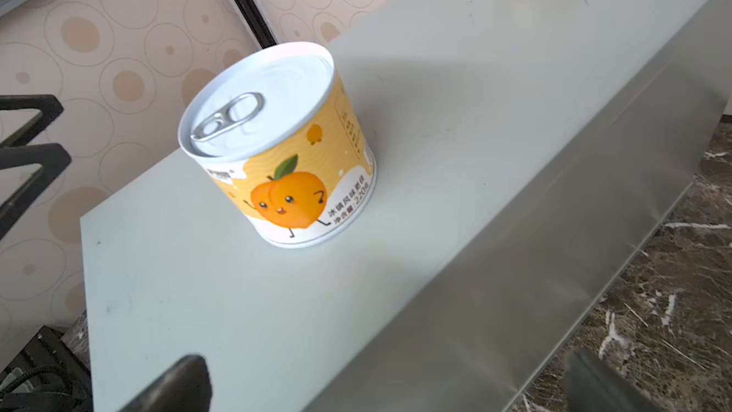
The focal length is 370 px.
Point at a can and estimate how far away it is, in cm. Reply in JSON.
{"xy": [271, 130], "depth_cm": 15.0}
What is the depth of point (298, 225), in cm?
17.3
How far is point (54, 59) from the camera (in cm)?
64.3
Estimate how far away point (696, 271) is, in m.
0.439
